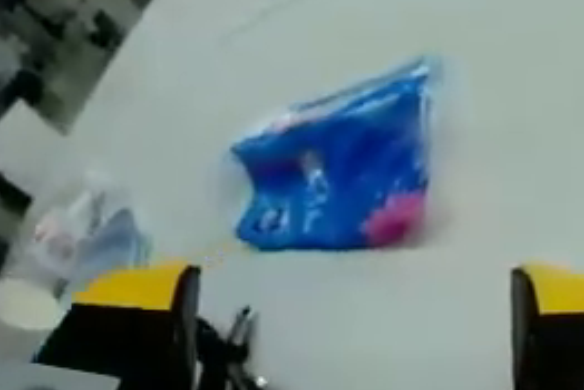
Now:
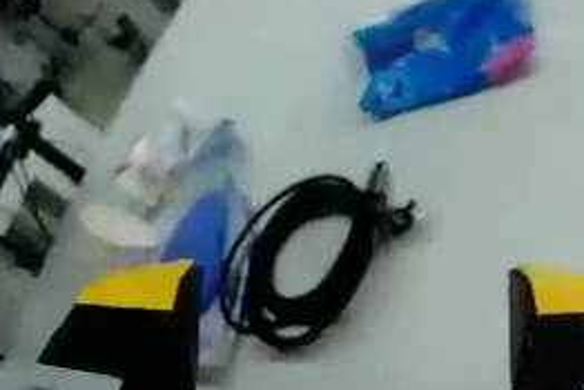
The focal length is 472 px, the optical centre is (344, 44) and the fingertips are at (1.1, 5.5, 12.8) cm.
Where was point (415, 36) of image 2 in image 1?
[303, 159]
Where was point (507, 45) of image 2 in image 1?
[396, 199]
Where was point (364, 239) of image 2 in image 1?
out of view
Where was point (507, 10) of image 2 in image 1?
[401, 151]
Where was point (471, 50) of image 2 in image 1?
[357, 196]
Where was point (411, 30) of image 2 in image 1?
[299, 149]
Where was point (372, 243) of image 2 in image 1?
out of view
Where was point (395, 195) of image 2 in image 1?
[256, 352]
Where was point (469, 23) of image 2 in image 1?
[359, 158]
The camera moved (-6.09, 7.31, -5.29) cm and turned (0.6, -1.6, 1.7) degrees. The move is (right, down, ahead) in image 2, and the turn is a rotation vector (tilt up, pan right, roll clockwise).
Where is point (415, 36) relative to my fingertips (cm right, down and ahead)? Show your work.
In image 1: (303, 159)
Lens distortion: small
Without the rotation = (303, 159) rotated by (-0.6, 1.6, -1.7) degrees = (320, 165)
Disparity in y = 165 - 36 = 129 px
Pixels from centre = 165 - 44 = 121 px
Depth = (focal length * move down - pixels from centre * move ahead) / disparity = (472 * 7.31 - 121 * (-5.29)) / 129 = (3450.32 - (-640.09)) / 129 = 4090.41 / 129 = 31.7 cm
Right of the camera = (x - centre x) * depth / focal length = (415 - 344) * 31.7 / 472 = 4.8 cm
Down from the camera = (y - centre y) * depth / focal length = (36 - 44) * 31.7 / 472 = -0.5 cm
From the fingertips = (right, down, depth) - fingertips = (4.8, -0.5, 31.7) - (1.1, 5.5, 12.8) = (3.7, -6.0, 18.9) cm
Between the fingers? no
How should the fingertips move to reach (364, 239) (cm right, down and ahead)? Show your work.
In image 1: out of view, so can't triangulate
Depth ~ 22.4 cm
Right of the camera ~ 1.0 cm
Down from the camera ~ 9.9 cm
From the fingertips = (right, down, depth) - fingertips = (1.0, 9.9, 22.4) - (1.1, 5.5, 12.8) = (-0.1, 4.4, 9.6) cm
Between the fingers? no
